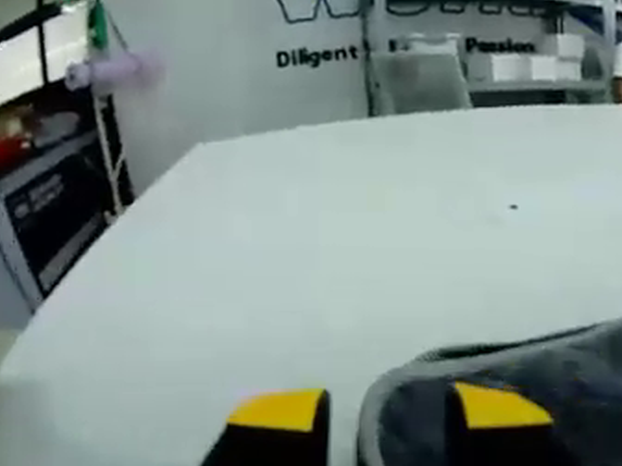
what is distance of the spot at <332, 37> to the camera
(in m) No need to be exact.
The z-distance from the camera to the spot at <332, 37> is 2.24 m.

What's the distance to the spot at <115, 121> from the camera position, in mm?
Seen from the camera, the spot at <115, 121> lies at a depth of 2165 mm.

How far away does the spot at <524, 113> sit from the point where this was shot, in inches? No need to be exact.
Looking through the camera, the spot at <524, 113> is about 30 in away.

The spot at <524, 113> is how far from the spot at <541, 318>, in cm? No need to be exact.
The spot at <541, 318> and the spot at <524, 113> sit about 73 cm from each other.

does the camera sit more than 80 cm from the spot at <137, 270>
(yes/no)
No.

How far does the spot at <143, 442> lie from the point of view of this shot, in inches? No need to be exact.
Along the camera's viewing axis, the spot at <143, 442> is 7 in out.

